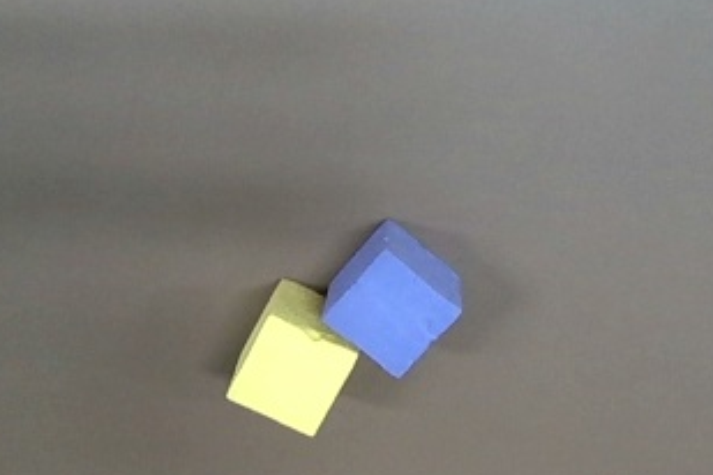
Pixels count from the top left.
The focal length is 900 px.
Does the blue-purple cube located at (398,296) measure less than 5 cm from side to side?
No.

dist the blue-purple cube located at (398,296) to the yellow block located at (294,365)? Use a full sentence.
As the crow flies, the blue-purple cube located at (398,296) to the yellow block located at (294,365) is 7.6 cm.

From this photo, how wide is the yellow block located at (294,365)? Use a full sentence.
The yellow block located at (294,365) is roughly 6.0 cm across.

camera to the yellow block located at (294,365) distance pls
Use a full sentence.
The z-distance from the camera to the yellow block located at (294,365) is 52.7 cm.

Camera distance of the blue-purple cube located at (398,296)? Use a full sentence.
The blue-purple cube located at (398,296) sits 51.2 cm from the camera.

